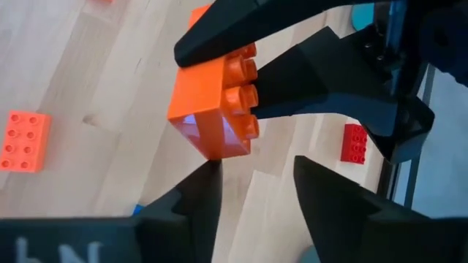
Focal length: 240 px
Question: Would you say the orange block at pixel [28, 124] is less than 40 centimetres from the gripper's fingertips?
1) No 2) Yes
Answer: 2

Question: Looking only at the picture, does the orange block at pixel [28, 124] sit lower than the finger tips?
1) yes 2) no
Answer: 2

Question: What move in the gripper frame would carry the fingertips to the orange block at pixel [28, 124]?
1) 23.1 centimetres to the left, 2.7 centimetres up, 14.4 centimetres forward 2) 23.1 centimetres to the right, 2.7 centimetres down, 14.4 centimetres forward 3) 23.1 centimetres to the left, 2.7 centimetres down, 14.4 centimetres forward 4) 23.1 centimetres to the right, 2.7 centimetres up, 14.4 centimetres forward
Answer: 3

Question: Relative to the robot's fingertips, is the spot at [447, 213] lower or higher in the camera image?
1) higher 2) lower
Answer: 2

